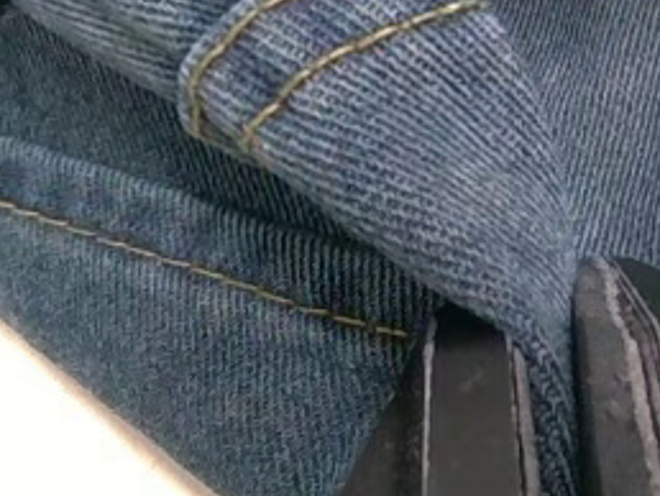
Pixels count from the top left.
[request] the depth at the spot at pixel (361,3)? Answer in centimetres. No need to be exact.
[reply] ~8 centimetres
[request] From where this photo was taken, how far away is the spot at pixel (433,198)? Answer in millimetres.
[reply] ~76 millimetres
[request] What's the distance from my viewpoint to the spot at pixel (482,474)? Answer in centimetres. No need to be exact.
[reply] ~6 centimetres
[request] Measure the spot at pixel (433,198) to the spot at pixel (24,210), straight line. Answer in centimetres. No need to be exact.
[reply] ~6 centimetres
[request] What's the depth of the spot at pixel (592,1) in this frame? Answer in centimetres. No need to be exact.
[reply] ~11 centimetres
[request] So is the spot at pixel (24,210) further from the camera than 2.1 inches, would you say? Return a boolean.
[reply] true
